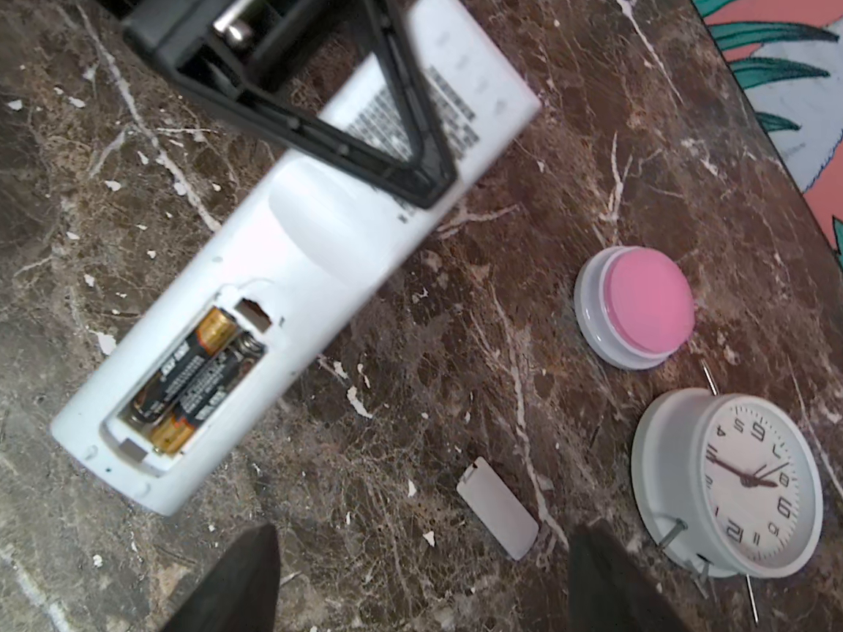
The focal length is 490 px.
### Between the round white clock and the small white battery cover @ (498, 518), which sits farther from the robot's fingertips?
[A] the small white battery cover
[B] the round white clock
[B] the round white clock

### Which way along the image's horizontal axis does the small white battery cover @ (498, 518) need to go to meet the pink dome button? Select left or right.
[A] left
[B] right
[B] right

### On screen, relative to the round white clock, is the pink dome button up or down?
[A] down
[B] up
[B] up

